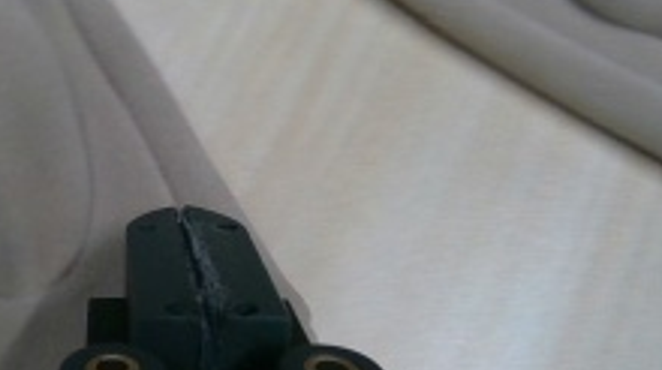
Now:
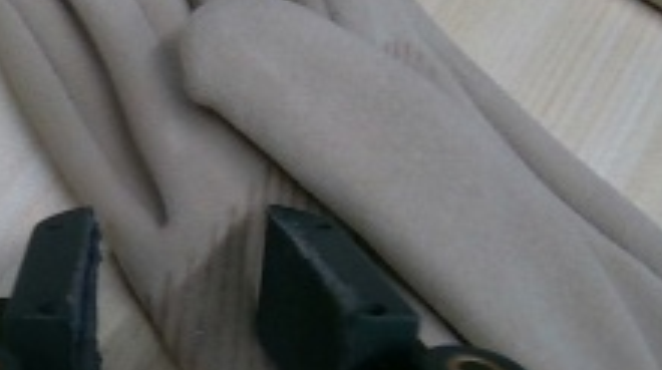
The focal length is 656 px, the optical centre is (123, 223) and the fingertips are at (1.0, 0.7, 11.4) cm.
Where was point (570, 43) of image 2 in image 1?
[490, 169]
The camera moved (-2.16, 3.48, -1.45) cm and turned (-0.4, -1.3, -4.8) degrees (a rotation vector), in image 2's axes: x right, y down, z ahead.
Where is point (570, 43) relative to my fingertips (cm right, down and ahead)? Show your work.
Same point in image 1: (490, 169)
Lens distortion: small
Corrected for the turn = (490, 169) rotated by (0.4, 1.3, 4.8) degrees = (513, 196)
Shift in y = 196 − 43 = 153 px
Pixels from centre = 196 − 223 = -27 px
Depth = (focal length × move down − pixels from centre × move ahead) ÷ shift = (656 × 3.48 − (-27) × (-1.45)) ÷ 153 = (2282.88 − 39.15) ÷ 153 = 2243.73 ÷ 153 = 14.7 cm
Right of the camera ≈ 10.2 cm
Down from the camera ≈ -4.1 cm
From the fingertips = (right, down, depth) − fingertips = (10.2, -4.1, 14.7) − (1.0, 0.7, 11.4) = (9.2, -4.8, 3.3) cm
Between the fingers? no
